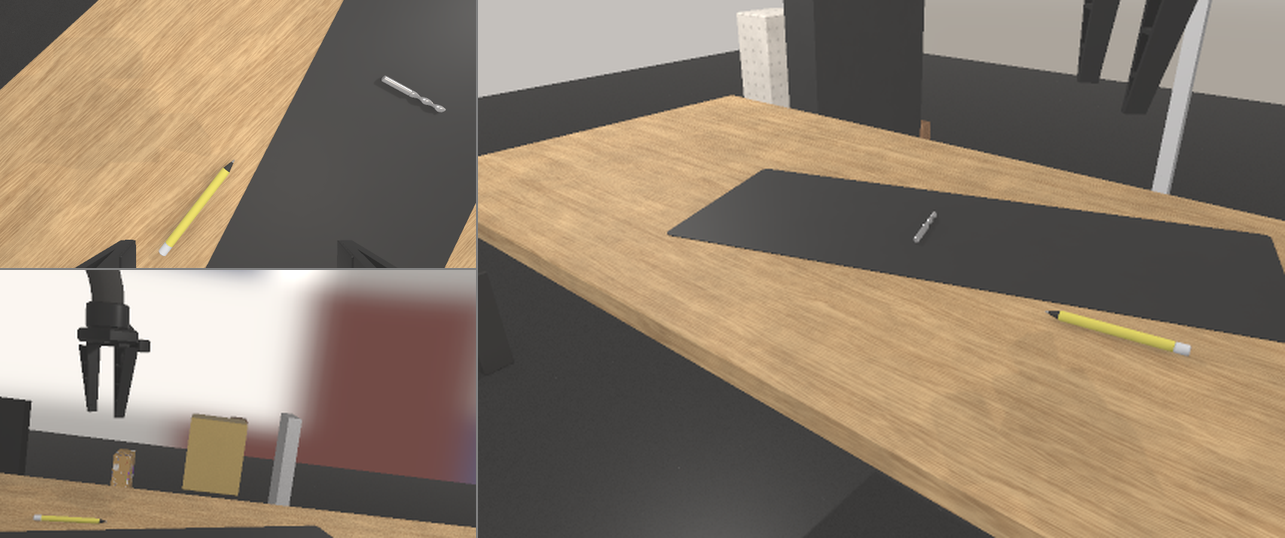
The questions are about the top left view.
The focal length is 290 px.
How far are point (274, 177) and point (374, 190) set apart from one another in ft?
0.39

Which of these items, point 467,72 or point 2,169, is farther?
point 467,72

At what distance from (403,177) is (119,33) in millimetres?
367

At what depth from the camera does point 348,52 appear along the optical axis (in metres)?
0.34

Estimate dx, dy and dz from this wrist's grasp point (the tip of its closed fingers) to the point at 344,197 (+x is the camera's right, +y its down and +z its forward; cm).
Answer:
(12.4, 2.2, 21.7)

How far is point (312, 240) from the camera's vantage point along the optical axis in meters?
0.33

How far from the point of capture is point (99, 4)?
325mm

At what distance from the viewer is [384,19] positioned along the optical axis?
0.34 meters

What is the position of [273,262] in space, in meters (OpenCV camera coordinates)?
(0.040, 0.147, 0.329)

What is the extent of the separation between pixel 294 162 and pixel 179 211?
0.14 m

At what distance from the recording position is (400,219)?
0.34m

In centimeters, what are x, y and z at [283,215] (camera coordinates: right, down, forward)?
(5.2, 9.4, 33.0)

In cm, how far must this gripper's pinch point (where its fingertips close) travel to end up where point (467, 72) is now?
37.7

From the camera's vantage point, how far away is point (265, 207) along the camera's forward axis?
0.33 m

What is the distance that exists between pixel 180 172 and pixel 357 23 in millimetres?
271

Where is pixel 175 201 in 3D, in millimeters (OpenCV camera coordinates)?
(-71, 76, 326)

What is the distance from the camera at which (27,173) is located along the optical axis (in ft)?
1.05

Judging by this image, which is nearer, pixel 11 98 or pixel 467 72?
pixel 11 98

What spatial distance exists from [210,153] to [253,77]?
0.329 feet

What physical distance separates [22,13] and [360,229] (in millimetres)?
1315

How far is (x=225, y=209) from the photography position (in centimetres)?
32.9

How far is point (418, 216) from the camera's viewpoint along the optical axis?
0.34 metres

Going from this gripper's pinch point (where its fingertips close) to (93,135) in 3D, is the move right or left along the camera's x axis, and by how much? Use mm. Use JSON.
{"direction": "left", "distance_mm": 161}

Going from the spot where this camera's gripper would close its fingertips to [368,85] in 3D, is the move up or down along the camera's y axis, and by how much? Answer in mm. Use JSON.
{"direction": "up", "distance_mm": 109}
